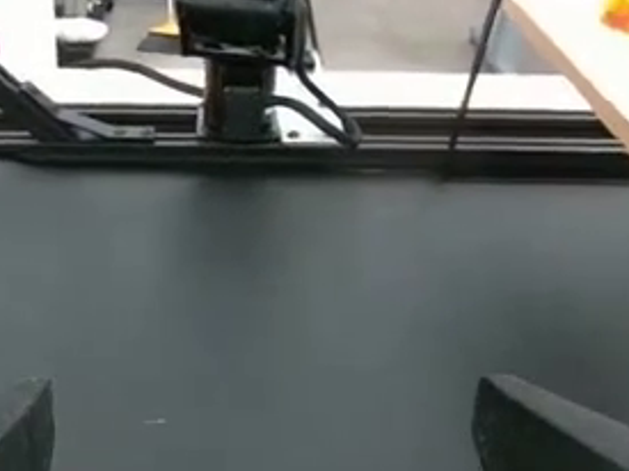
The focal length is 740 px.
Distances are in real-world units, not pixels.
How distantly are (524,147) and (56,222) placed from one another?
1.186ft

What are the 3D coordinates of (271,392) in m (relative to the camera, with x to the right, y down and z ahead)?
(-0.025, 0.085, 0.397)

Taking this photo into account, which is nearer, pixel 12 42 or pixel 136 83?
pixel 136 83

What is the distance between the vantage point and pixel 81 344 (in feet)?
1.33

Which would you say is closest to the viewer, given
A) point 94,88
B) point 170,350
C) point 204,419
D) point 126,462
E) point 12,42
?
point 126,462

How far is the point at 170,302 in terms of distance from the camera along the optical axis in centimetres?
44.3

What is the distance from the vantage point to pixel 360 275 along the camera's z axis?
48.7 cm

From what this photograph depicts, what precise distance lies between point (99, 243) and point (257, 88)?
17.1 centimetres

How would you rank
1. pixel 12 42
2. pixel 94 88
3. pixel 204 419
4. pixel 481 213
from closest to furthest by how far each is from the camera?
pixel 204 419, pixel 481 213, pixel 94 88, pixel 12 42

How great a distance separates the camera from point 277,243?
19.82 inches

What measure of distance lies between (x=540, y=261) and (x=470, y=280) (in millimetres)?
57

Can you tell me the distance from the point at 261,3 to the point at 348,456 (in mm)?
303

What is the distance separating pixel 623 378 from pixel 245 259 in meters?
0.23

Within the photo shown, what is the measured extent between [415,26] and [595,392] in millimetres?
2883

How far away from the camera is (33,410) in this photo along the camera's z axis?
88 millimetres

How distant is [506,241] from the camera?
53.8 centimetres

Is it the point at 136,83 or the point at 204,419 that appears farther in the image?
the point at 136,83

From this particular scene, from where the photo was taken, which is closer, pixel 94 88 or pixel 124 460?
pixel 124 460

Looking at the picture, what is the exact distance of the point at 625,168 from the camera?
0.62 m

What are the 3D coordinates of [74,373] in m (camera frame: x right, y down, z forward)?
(-0.132, 0.076, 0.387)

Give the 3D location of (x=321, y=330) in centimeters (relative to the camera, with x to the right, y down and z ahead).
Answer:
(0.2, 5.6, 44.0)

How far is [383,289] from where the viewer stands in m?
0.48

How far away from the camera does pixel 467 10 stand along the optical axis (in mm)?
3343
